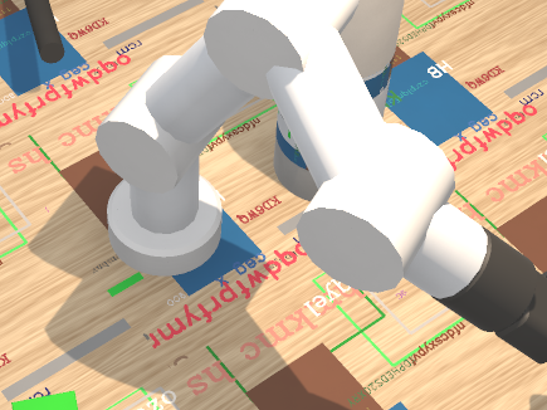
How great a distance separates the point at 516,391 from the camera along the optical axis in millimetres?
1008

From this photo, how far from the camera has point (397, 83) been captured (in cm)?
120.1

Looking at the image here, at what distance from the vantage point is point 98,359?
39.51 inches

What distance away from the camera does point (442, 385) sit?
3.306 ft

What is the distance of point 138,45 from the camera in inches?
47.74

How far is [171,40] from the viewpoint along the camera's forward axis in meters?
1.219

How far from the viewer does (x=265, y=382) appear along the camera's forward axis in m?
1.000

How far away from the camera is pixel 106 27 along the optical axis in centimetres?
122.5

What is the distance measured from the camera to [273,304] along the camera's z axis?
104.4 centimetres
